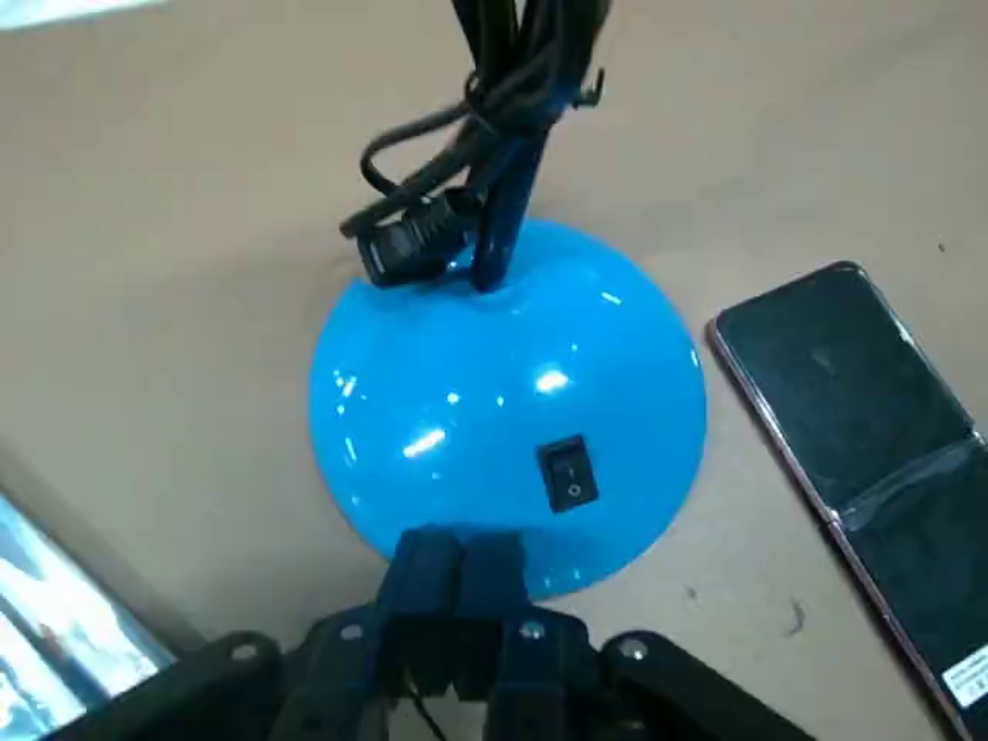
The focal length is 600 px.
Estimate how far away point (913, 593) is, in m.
0.199
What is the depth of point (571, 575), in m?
0.191
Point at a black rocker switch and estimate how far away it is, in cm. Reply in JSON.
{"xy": [568, 470], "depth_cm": 17.5}
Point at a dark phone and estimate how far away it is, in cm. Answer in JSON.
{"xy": [865, 417], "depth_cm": 22.0}
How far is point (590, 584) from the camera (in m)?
0.198
